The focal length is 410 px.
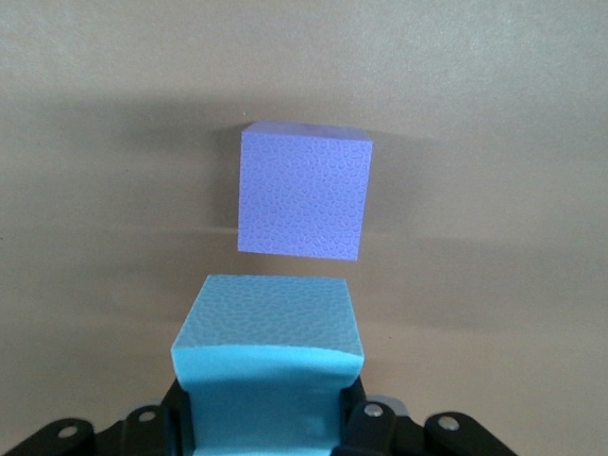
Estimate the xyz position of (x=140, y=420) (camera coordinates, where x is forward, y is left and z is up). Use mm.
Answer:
(112, 45, -53)

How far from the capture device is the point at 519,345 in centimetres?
28.9

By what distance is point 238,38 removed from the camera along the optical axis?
22.5 cm

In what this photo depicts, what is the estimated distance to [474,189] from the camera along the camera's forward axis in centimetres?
25.1

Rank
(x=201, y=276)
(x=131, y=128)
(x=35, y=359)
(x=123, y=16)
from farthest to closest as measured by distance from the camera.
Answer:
(x=35, y=359)
(x=201, y=276)
(x=131, y=128)
(x=123, y=16)

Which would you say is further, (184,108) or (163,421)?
(184,108)

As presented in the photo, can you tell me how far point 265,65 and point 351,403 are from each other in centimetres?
18.2

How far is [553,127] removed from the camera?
23.7cm

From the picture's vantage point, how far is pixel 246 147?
187 mm

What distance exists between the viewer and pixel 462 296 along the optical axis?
0.28m

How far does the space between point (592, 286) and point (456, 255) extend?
3.71 inches

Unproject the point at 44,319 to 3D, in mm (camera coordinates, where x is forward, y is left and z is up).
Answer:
(292, 188, -66)

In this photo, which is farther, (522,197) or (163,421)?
(522,197)

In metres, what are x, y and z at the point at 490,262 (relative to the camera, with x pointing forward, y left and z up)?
(0.267, -0.121, -0.022)

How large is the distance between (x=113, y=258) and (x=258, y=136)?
0.499 feet

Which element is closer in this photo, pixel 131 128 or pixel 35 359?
pixel 131 128

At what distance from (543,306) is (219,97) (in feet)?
0.82

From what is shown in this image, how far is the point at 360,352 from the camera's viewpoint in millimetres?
124

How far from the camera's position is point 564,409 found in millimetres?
307

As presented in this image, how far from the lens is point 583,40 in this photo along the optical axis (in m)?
0.22

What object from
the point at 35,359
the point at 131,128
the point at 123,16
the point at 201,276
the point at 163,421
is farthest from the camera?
the point at 35,359

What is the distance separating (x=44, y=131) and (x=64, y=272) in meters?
0.10

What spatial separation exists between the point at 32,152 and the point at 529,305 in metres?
0.34
